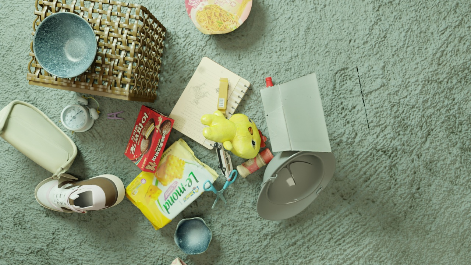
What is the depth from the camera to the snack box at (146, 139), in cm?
93.0
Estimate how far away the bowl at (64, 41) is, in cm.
73.2
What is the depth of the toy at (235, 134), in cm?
90.7
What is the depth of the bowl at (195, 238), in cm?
97.8
